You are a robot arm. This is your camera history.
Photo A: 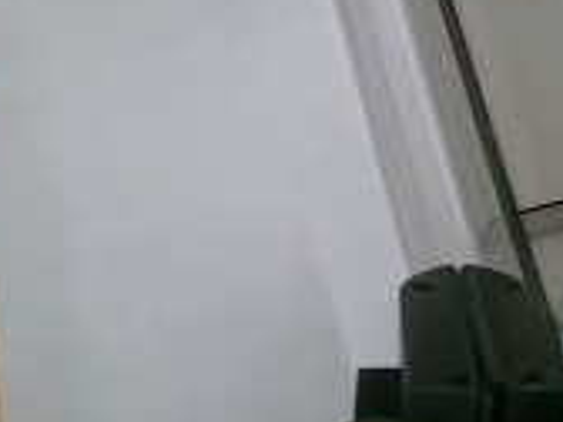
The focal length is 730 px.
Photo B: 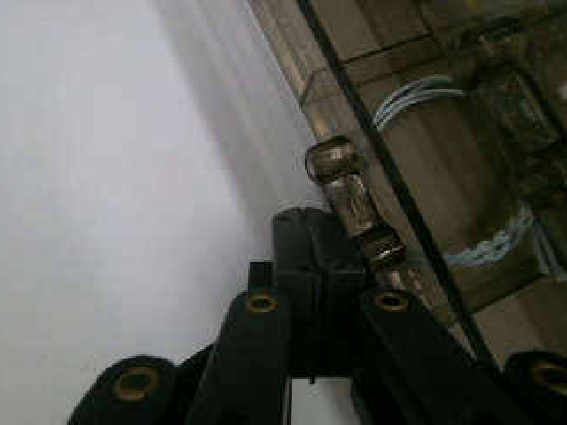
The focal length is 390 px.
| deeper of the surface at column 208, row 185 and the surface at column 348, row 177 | the surface at column 208, row 185 |
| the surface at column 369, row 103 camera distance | 12 cm |
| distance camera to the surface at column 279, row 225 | 9 cm |
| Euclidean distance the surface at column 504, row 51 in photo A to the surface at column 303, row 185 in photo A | 5 cm |
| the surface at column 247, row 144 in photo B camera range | 12 cm |
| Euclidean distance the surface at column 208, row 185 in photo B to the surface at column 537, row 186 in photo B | 8 cm |
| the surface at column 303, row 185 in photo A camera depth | 15 cm |
